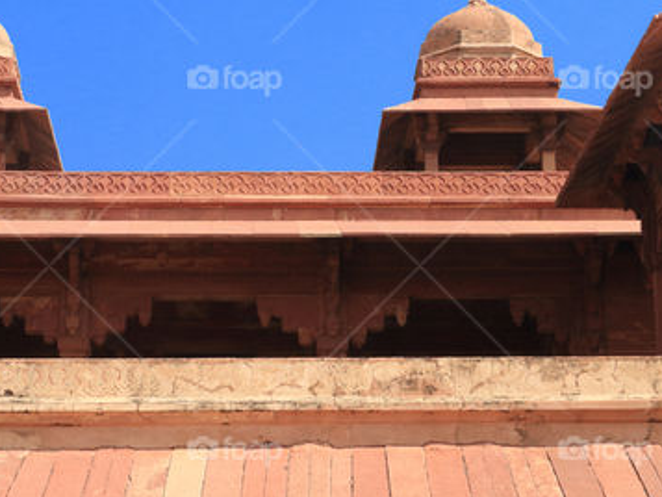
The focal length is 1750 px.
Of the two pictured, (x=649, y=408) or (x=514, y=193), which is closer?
(x=649, y=408)

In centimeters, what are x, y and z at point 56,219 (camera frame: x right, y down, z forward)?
(-330, -34, 2087)

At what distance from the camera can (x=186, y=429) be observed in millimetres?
12753

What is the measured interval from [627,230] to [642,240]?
2062 millimetres

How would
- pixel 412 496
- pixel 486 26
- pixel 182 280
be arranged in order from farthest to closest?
pixel 486 26, pixel 182 280, pixel 412 496

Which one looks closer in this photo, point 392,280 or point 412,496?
point 412,496

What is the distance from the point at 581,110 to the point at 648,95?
11.1 metres

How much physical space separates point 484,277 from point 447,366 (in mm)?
8227

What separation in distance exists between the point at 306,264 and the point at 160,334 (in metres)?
2.22

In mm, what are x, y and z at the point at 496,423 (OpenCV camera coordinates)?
(1180, 1254, 12840)

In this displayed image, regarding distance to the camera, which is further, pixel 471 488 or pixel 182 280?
pixel 182 280

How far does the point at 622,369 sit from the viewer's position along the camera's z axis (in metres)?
13.0

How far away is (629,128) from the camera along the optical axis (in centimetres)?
1631

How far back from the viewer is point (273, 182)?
70.7ft

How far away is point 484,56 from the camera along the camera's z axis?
29.1m

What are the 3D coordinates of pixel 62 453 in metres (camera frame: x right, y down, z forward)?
(-1.93, 1.47, 12.58)

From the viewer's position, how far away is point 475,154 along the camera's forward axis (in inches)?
1117

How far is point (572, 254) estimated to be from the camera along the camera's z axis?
20962 mm

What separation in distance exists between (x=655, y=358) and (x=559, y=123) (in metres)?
14.1

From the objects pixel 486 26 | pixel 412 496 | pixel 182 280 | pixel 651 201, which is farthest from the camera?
pixel 486 26

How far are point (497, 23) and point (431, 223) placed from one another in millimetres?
9546

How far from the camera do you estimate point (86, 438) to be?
1270 centimetres

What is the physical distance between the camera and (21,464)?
12.4 meters
